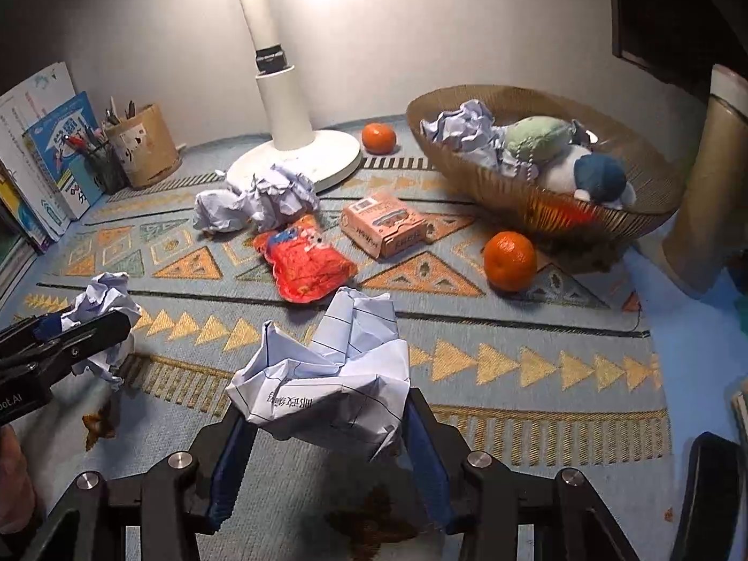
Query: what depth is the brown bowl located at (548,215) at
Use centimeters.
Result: 17
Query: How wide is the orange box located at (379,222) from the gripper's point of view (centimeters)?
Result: 5
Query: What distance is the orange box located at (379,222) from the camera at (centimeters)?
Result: 24
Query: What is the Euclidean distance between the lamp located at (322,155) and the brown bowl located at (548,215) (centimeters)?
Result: 25
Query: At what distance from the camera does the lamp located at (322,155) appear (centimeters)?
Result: 34
